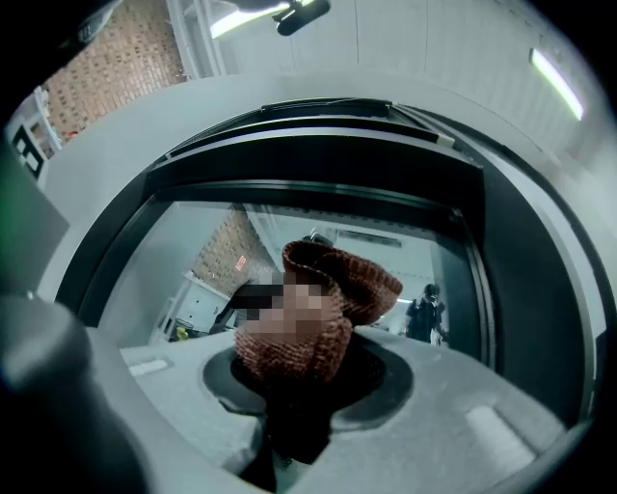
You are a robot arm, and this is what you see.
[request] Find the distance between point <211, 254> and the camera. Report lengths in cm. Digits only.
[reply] 221.3
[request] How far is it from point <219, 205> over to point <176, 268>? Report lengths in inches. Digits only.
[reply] 18.0
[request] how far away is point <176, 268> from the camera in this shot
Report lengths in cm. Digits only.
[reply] 54.9
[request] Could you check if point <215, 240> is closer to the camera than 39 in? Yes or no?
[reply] no
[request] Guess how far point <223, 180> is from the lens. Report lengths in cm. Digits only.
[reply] 29.7
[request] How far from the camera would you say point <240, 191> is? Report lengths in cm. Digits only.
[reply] 31.3
